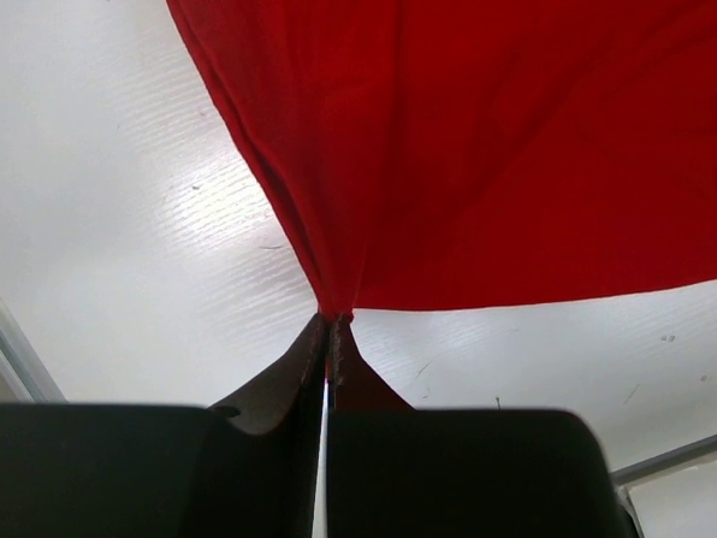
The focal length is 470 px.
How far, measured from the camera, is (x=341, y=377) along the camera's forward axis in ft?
0.308

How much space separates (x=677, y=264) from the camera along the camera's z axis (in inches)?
11.77

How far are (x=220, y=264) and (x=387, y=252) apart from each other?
10.6 cm

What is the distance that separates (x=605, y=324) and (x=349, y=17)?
0.813 feet

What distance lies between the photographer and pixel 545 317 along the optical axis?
0.310 meters

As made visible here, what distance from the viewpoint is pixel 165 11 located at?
0.265m

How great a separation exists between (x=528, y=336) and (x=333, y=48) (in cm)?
21.5

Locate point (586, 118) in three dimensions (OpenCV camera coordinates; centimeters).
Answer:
(13.4, -8.9, 28.0)

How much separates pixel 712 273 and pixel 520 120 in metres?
0.159

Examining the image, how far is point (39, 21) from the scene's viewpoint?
0.870 feet

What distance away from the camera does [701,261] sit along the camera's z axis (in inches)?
11.74

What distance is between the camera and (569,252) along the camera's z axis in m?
0.296

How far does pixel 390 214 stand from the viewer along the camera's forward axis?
28.6 cm

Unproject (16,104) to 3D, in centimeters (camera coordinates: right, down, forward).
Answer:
(-20.5, -9.9, 27.5)

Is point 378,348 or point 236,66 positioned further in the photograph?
point 378,348

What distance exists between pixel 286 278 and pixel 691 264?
0.255 m

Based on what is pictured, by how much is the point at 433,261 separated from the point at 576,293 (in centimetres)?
9.5

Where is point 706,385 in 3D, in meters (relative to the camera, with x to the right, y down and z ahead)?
(0.237, 0.079, 0.323)

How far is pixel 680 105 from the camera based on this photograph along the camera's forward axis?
280 millimetres

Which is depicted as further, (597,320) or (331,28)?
(597,320)
